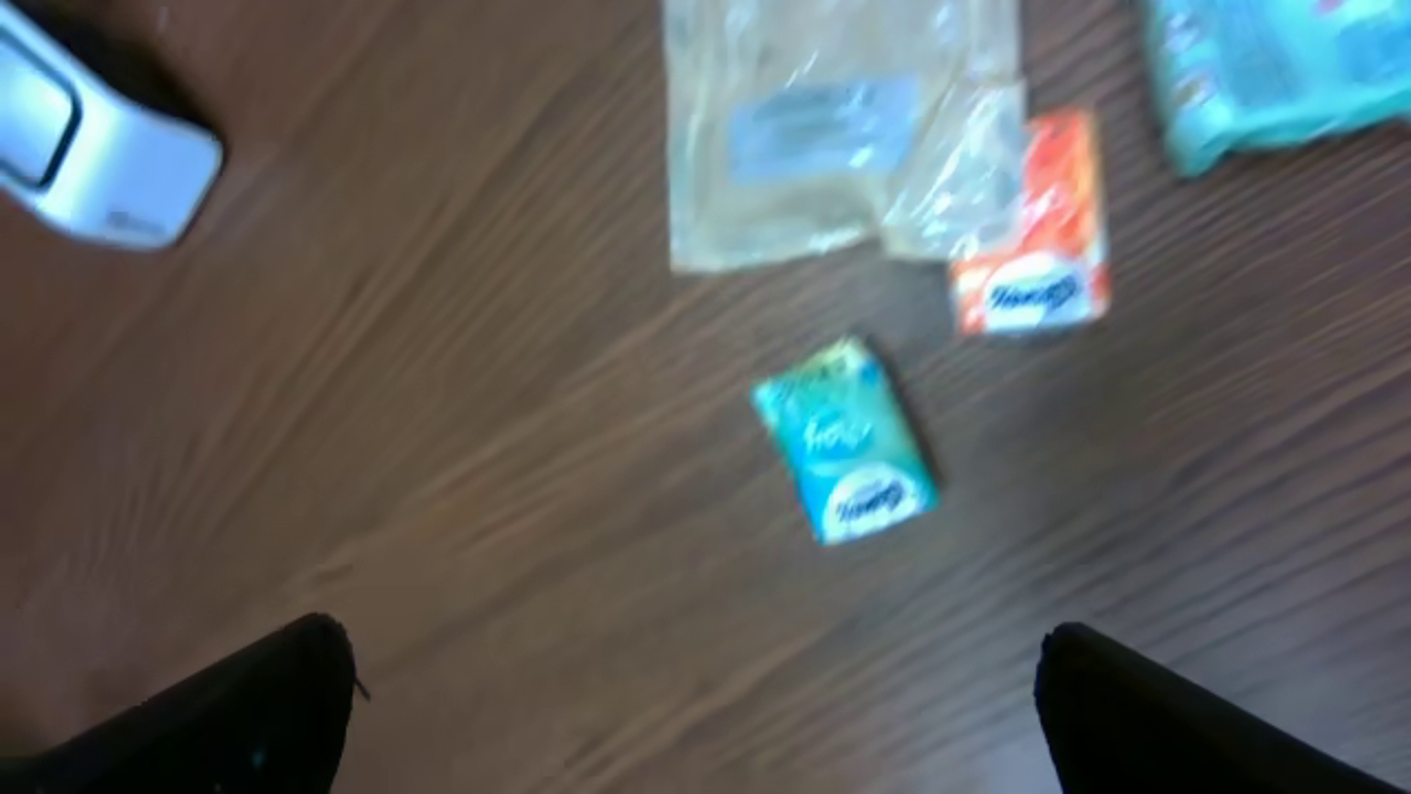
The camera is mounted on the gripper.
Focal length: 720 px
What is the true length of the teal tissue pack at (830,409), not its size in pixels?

2.9in

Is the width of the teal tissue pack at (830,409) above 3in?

No

